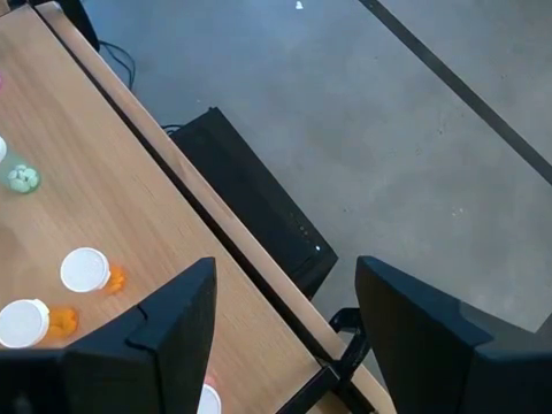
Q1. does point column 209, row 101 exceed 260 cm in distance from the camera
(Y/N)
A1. N.

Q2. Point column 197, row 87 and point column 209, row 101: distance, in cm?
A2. 7.8 cm.

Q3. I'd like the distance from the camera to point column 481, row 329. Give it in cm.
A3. 6.7 cm.

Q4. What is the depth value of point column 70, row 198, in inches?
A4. 11.2 in.

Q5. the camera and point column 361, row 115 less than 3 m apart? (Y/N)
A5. Y.

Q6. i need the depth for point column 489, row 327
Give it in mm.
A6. 68 mm.

